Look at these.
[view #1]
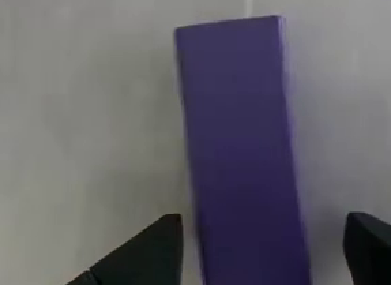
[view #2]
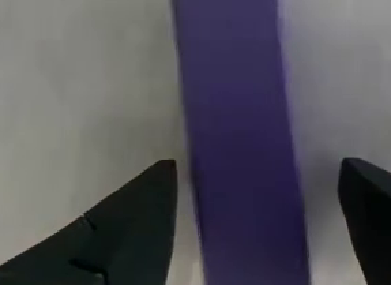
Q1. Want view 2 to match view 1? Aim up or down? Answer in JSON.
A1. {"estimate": "up"}

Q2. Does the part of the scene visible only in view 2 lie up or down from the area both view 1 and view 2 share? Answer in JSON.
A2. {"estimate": "down"}

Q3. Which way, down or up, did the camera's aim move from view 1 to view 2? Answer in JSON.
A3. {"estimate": "down"}

